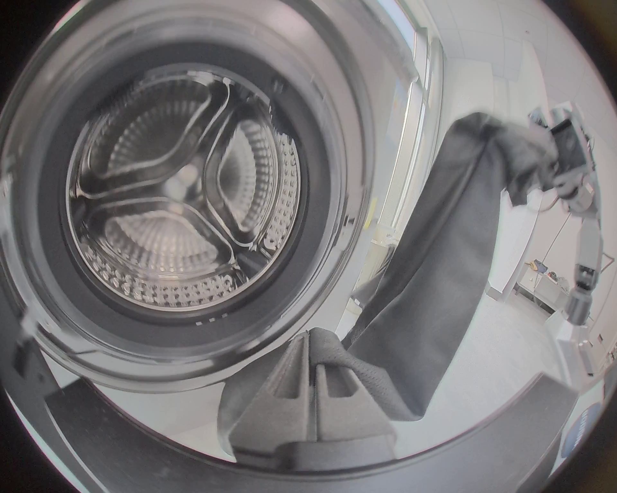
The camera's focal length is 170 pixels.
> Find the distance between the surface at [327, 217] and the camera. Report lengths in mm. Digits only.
216
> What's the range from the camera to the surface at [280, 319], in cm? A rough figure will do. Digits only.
25
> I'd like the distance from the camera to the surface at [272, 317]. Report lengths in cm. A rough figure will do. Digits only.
23
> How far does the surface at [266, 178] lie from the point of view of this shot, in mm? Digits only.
454
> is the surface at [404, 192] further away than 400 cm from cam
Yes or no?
No.
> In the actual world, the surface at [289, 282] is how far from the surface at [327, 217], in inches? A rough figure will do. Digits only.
4
